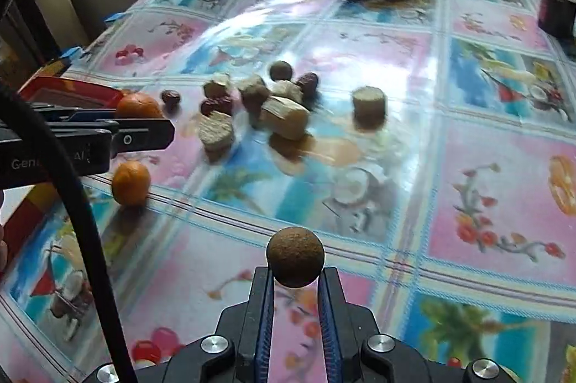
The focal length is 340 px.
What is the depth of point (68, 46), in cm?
156.8
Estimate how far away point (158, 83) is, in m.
0.359
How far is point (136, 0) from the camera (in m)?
1.504
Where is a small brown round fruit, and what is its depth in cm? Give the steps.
Pixel: (295, 251)
Edge pixels: (281, 229), (309, 283)
Span in pixels = sqrt((309 - 281)**2 + (283 - 229)**2) = 61 px
Physical span ~ 2.2 cm
Depth = focal length * physical span / span in pixels = 340 * 2.2 / 61 = 12.3 cm
